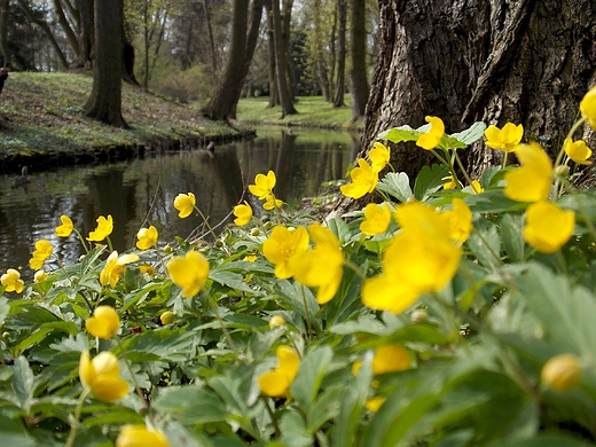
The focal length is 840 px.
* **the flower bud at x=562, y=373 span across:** 0.014 m
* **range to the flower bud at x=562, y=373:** 0.277 m
